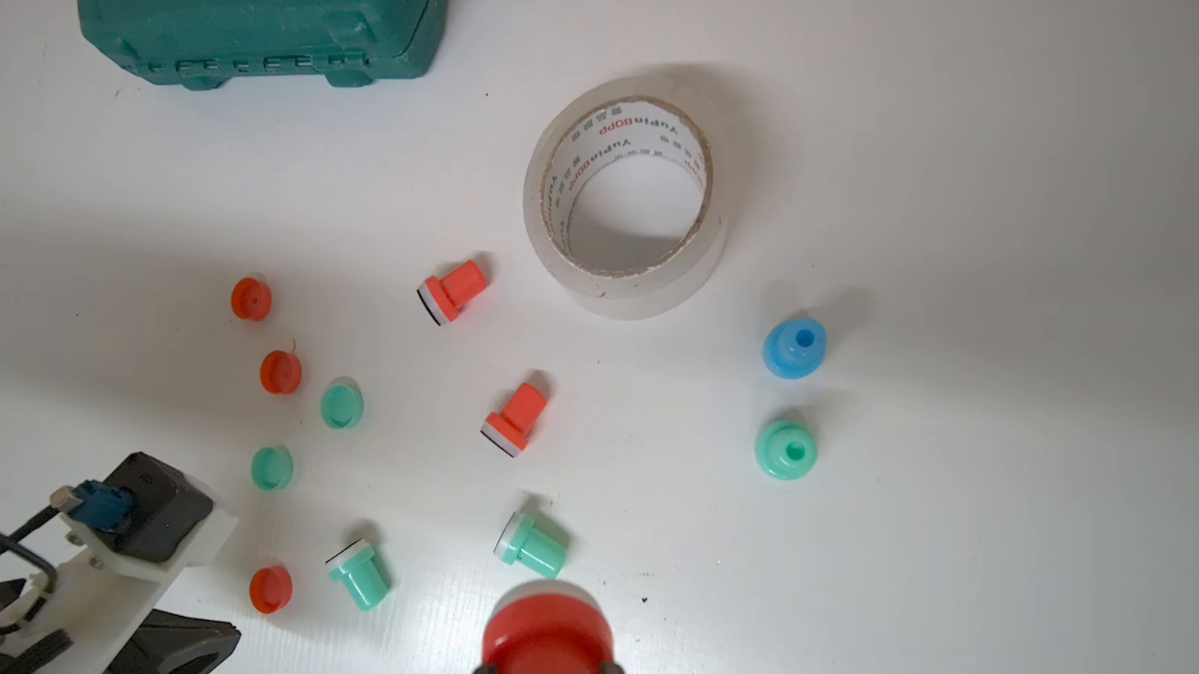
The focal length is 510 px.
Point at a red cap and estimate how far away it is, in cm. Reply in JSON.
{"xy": [548, 640], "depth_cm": 9.1}
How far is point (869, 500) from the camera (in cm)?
24.4
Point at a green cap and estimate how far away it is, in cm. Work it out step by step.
Location: (787, 446)
Edge pixels: (773, 476), (799, 424)
Apparent size = sqrt((799 - 773)**2 + (476 - 424)**2) = 58 px
True size ~ 2.5 cm
Depth = focal length * true size / apparent size = 510 * 2.5 / 58 = 22.0 cm
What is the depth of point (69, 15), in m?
0.406
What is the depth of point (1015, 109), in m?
0.237
